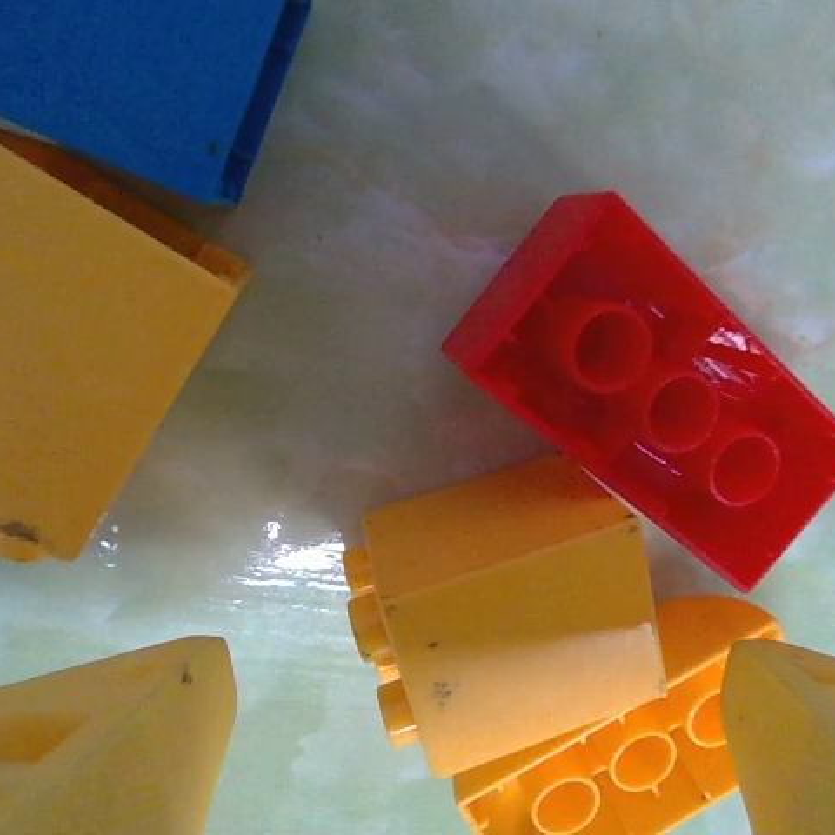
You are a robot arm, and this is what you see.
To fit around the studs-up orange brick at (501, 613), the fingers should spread 0.04 m.
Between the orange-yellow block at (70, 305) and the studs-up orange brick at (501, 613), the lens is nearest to the orange-yellow block.
